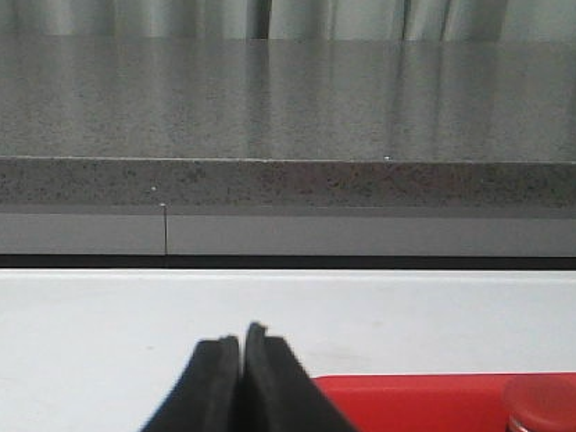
Operator: From the camera's viewpoint, is the spot at <40, 257> closer in than the spot at <510, 40>? Write 1 for yes and 0 for no.
Robot: 1
Operator: What's the z-distance of the spot at <568, 321> from the camera? In inches, please. Leave out the unit.
Robot: 20.4
Operator: Check if the spot at <465, 407> is closer to camera than the spot at <242, 177>. Write 1 for yes and 0 for no.
Robot: 1
Operator: Depth of the spot at <351, 159> from the viewer? In inches, please. Leave out the unit.
Robot: 21.3
Operator: please estimate depth for the spot at <224, 327>
In inches, please. Leave out the unit.
Robot: 19.2
Operator: How far off is the spot at <568, 321> from the spot at <224, 327>? In inches, please. Leave out the unit.
Robot: 10.0
